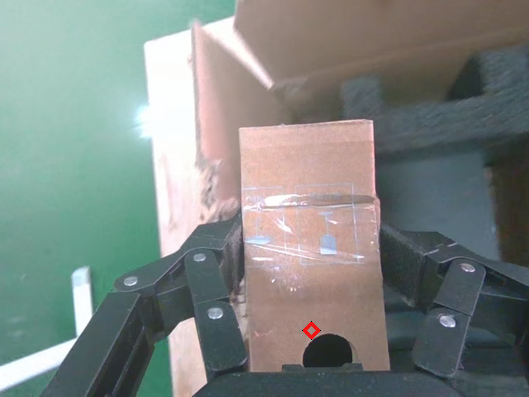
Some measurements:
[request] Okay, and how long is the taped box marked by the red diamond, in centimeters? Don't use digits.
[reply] eight centimetres
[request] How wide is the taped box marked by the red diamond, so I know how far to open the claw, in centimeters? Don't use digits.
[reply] five centimetres
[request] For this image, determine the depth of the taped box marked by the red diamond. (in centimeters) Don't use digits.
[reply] fourteen centimetres
